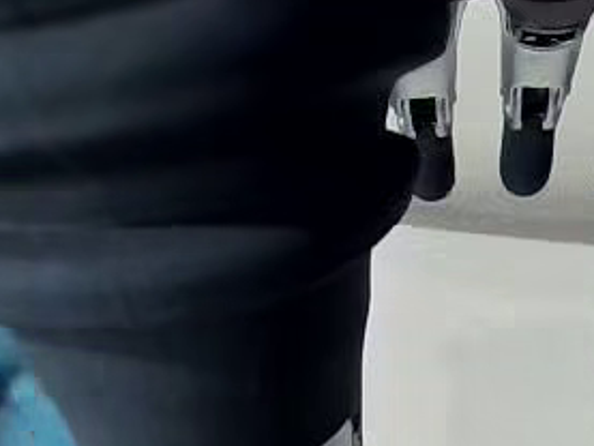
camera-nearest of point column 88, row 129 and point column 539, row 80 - Point column 88, row 129.
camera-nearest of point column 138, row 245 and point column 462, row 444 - Point column 138, row 245.
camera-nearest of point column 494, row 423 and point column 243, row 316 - Point column 243, row 316.
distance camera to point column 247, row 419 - 63 mm.
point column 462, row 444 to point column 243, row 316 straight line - 270 mm.
